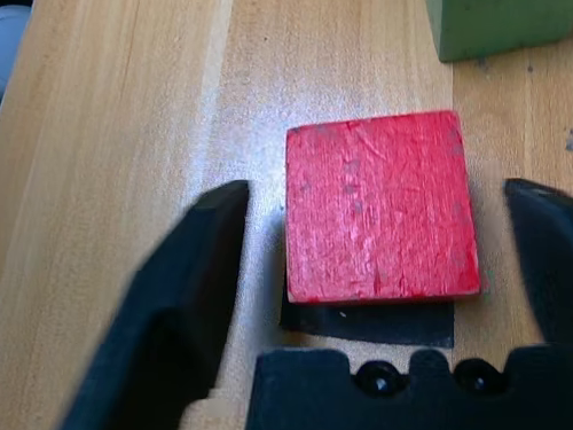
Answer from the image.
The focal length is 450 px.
**what is distance of the red block to the camera
Roughly is fine. Tell me briefly.**
Roughly 10 cm from the viewpoint.

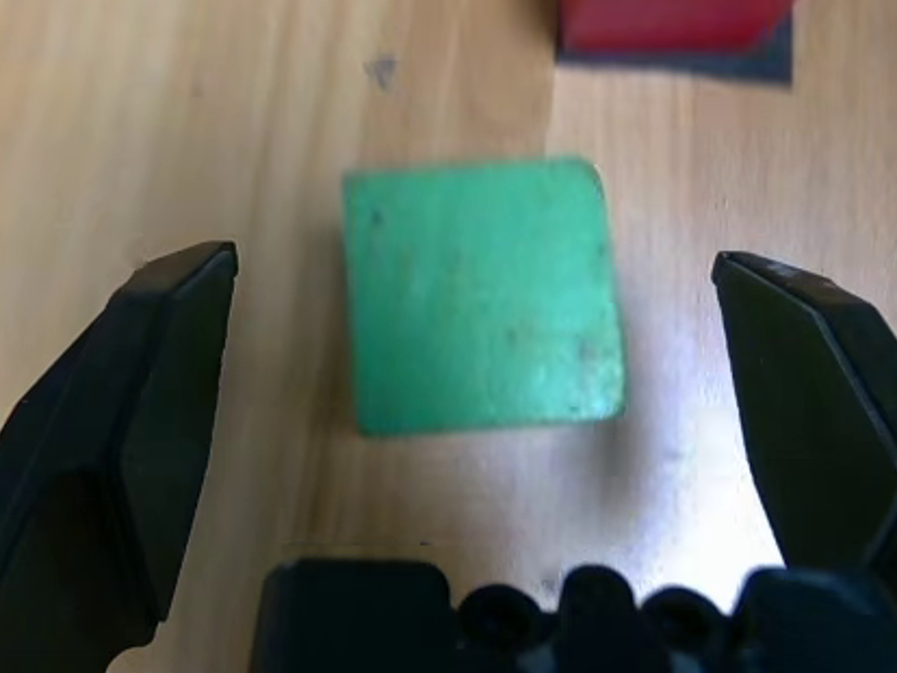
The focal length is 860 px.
**what is distance of the green block to the camera
Roughly is fine. Tell me briefly.**
Roughly 12 cm from the viewpoint.

